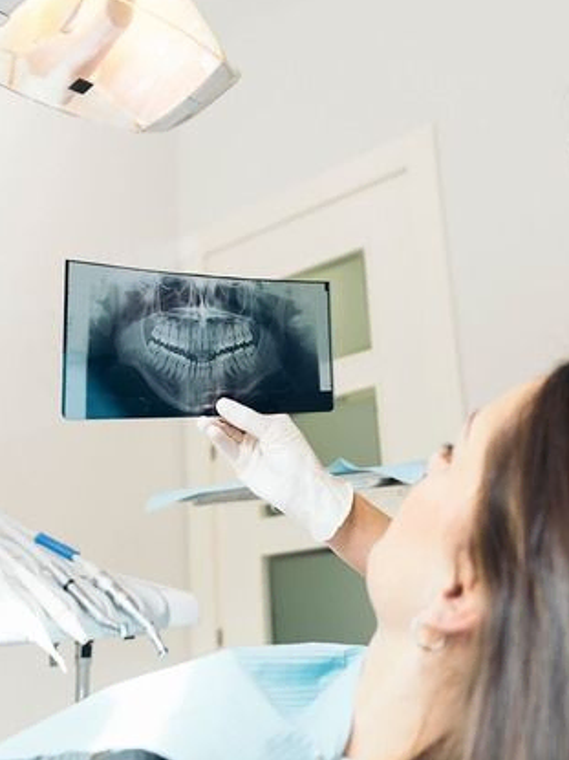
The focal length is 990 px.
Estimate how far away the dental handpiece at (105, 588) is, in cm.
132.1
